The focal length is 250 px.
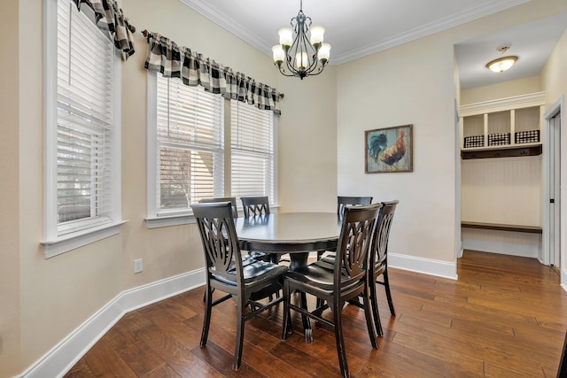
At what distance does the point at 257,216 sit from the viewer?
2.80 metres

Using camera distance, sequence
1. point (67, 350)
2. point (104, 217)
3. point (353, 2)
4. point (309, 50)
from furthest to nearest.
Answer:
1. point (309, 50)
2. point (353, 2)
3. point (104, 217)
4. point (67, 350)

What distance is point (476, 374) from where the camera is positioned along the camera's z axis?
1451 mm

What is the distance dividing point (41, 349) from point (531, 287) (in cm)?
431

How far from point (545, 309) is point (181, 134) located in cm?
389

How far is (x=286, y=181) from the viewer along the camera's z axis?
392 centimetres

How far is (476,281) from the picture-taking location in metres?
2.94

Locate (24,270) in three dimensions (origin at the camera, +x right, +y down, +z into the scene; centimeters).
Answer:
(-133, 42, 127)

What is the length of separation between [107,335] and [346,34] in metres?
4.17

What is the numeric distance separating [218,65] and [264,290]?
2.51 meters

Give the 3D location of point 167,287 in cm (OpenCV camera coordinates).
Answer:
(-118, 100, 251)

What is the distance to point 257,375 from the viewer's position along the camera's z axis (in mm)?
1453

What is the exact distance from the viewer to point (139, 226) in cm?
231

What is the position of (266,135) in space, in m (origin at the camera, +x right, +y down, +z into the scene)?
(-0.26, -0.82, 3.72)

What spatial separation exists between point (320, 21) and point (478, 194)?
3926mm

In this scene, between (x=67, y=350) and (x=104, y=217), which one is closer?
(x=67, y=350)

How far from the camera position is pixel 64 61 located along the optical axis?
1598 mm

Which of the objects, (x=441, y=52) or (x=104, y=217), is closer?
(x=104, y=217)

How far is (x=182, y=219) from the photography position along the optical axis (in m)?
2.65

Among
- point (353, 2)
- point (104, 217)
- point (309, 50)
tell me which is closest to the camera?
point (104, 217)

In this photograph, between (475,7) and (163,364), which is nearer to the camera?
(163,364)

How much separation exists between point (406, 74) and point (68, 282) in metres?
4.15

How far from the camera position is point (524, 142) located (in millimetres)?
3879
